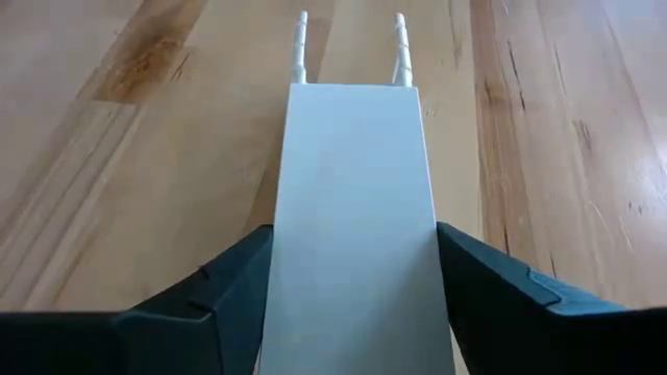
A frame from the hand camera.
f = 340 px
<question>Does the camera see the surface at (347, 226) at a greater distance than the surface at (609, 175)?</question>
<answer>no</answer>
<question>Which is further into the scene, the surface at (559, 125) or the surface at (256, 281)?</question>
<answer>The farther one is the surface at (559, 125).</answer>
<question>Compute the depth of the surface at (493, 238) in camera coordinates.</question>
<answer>The camera is 15.0 cm from the surface at (493, 238).</answer>
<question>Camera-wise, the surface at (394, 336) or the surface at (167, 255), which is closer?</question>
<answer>The surface at (394, 336).</answer>
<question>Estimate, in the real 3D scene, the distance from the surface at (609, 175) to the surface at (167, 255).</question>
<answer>I get 21.2 cm.</answer>
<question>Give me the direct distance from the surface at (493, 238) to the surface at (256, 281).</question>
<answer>Best guess: 11.4 cm.</answer>
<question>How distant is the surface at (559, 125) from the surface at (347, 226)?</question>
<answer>I'd say 15.0 cm.</answer>
